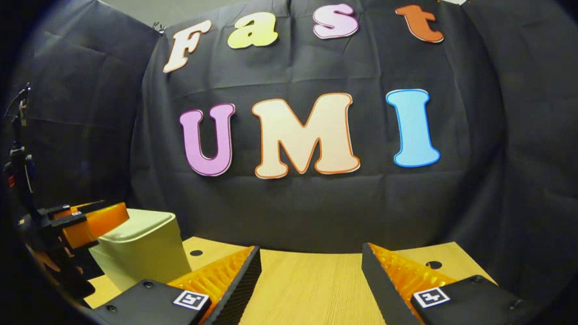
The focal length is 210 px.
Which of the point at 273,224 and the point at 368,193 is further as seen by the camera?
the point at 273,224

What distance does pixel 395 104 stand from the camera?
0.593m

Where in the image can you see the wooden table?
(313, 318)

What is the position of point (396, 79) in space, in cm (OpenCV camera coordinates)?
(36.9, -32.9, 59.8)

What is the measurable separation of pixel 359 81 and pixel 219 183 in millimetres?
664

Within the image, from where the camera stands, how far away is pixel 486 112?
1.600ft

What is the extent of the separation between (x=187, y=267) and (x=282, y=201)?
40.6cm

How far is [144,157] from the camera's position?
34.50 inches

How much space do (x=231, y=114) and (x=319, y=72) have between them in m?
0.371

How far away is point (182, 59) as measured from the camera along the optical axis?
823 millimetres

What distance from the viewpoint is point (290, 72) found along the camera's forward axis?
70.6 centimetres

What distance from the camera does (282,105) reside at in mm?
702

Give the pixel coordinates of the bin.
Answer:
(148, 249)

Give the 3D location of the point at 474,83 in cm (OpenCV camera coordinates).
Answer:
(70.9, -34.5, 49.7)

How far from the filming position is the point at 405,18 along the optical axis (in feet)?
1.945

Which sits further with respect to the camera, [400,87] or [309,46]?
[309,46]

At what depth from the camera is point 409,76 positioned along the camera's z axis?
58.3 centimetres

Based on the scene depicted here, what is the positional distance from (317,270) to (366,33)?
1.008 m
